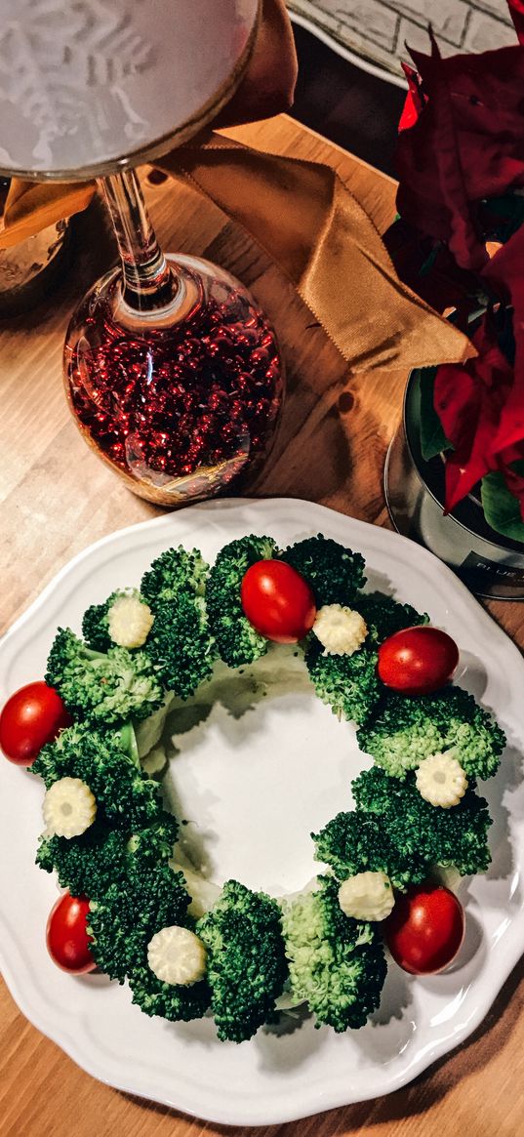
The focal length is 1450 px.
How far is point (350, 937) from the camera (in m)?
0.516
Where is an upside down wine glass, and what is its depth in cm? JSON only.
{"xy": [171, 364], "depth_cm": 53.0}
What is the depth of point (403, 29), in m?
0.651
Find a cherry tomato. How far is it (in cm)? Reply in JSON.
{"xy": [425, 929], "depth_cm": 51.9}
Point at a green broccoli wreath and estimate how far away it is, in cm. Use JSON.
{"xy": [349, 848], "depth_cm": 52.6}
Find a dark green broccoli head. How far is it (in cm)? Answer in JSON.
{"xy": [118, 883], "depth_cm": 52.5}
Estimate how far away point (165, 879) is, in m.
0.523
